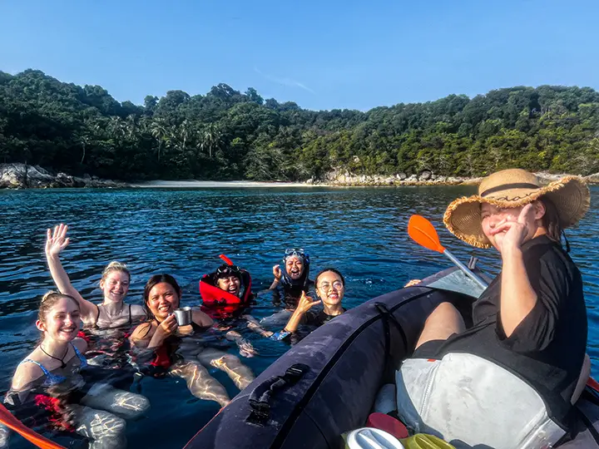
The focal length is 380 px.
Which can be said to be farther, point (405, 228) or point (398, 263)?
point (405, 228)

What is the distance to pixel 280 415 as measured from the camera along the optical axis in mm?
2176

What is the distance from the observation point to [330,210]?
26234mm

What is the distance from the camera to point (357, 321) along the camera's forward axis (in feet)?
11.3

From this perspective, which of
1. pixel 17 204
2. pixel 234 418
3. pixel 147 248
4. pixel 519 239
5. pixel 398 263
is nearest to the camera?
pixel 519 239

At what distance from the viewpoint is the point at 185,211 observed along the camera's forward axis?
2488 cm

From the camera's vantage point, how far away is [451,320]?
11.0 ft

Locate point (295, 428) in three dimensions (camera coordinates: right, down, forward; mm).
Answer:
(-21, 1160, 2131)

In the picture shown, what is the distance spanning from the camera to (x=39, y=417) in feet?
10.9

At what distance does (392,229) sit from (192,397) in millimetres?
14031

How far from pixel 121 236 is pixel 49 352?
12.0m

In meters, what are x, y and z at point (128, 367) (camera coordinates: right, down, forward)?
(-1.98, 1.66, 4.34)

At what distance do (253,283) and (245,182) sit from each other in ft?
239

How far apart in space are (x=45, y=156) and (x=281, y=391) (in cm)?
6897

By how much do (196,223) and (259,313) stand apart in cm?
1339

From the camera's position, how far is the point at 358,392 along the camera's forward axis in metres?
2.75

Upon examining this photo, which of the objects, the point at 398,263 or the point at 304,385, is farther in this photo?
the point at 398,263

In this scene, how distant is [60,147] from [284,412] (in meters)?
69.8

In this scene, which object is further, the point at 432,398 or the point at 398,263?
the point at 398,263

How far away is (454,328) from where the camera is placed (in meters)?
3.24

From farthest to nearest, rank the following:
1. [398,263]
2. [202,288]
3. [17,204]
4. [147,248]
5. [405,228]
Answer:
[17,204]
[405,228]
[147,248]
[398,263]
[202,288]

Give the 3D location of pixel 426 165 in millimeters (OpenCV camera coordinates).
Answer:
(26344, -12352, 77938)

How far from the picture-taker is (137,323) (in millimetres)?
5359
